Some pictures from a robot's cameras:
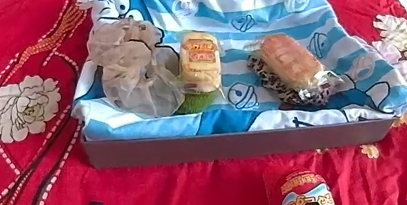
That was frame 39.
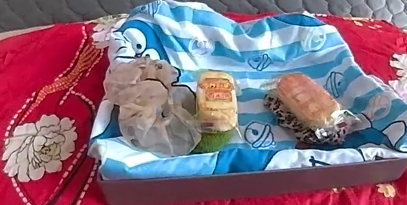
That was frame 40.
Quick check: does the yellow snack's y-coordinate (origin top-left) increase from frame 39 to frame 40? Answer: Yes.
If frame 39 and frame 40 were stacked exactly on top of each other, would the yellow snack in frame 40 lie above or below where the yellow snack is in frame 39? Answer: Below.
